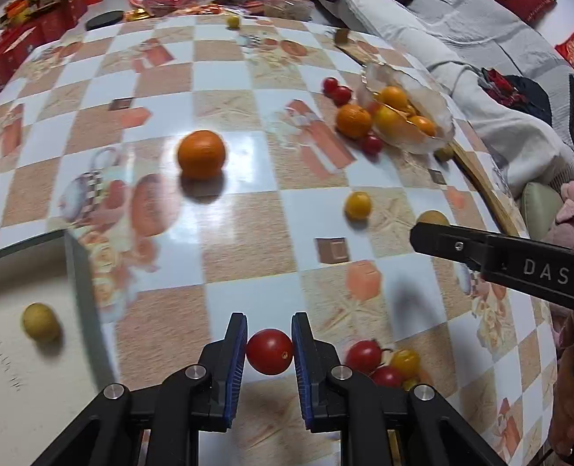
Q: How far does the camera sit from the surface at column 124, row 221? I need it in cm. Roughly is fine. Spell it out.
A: Seventeen centimetres
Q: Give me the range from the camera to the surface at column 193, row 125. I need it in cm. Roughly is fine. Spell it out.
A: Twenty-two centimetres
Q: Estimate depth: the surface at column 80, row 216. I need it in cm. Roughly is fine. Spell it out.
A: Sixteen centimetres
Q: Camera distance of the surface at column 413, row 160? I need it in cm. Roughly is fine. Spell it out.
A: Twenty-seven centimetres
